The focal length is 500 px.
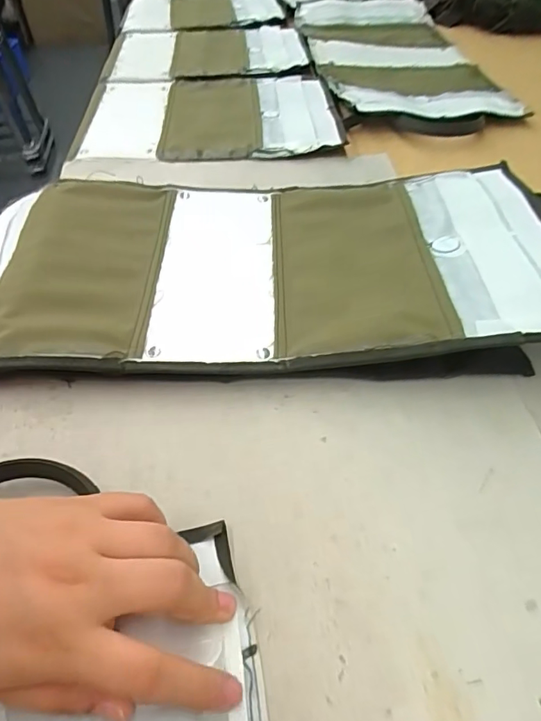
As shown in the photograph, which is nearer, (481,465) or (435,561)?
(435,561)

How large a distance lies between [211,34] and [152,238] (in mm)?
651

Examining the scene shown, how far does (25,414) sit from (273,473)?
16.6 centimetres

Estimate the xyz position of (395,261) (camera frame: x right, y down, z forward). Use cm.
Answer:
(9.6, -7.6, 38.4)

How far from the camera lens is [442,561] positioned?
26.5 cm

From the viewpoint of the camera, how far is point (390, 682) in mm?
229

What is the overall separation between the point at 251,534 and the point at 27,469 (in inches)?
5.14

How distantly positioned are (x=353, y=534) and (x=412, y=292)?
0.570 feet

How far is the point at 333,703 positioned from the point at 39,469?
0.19m

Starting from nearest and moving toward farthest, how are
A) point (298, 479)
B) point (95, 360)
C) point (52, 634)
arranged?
point (52, 634) < point (298, 479) < point (95, 360)

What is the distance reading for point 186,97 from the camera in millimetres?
717

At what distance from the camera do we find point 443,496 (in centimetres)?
29.0

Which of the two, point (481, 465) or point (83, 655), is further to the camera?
point (481, 465)

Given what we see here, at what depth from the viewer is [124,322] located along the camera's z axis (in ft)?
1.16

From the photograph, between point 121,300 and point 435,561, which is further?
point 121,300

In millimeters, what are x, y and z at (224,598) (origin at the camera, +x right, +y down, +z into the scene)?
(-23, 116, 245)

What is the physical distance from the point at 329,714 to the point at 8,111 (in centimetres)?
287.7

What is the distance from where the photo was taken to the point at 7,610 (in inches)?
7.66

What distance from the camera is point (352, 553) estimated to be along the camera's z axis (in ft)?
0.88

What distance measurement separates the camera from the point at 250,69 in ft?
2.48

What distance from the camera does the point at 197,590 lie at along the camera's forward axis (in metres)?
0.23

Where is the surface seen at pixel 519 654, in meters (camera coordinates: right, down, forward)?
(0.117, 0.138, 0.236)

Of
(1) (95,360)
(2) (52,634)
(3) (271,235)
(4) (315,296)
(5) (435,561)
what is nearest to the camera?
(2) (52,634)
